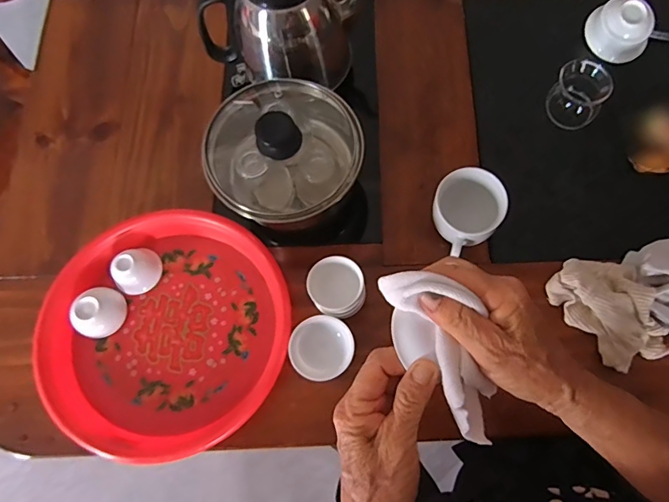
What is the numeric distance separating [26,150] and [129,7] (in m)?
0.237

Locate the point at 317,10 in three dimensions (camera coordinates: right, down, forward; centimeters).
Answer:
(-1.6, -26.4, 51.3)

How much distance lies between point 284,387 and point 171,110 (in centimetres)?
37.8

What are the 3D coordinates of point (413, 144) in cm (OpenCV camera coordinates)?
(10.1, -13.3, 56.8)

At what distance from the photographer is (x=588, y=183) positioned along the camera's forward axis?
1.740 feet

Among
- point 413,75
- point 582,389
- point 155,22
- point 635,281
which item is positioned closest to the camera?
point 582,389

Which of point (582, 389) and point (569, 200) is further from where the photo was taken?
point (569, 200)

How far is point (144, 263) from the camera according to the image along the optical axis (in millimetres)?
531

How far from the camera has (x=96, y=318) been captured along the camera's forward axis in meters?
0.517

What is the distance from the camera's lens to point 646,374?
0.459 metres

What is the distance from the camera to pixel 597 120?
54.1 cm

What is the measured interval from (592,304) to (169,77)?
583 mm

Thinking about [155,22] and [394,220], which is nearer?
[394,220]

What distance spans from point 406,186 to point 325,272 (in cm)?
16.9

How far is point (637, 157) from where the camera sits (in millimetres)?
519

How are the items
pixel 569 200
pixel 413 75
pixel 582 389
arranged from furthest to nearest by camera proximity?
pixel 413 75
pixel 569 200
pixel 582 389

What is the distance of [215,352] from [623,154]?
0.533 m

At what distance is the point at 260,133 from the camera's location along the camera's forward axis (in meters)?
0.451

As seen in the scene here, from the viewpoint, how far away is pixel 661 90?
551mm

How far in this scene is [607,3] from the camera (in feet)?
1.855

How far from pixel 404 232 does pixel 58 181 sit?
1.388 feet

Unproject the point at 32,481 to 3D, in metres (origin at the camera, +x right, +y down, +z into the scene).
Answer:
(-0.699, 0.541, 1.168)

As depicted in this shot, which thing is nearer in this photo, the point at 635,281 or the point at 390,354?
the point at 390,354
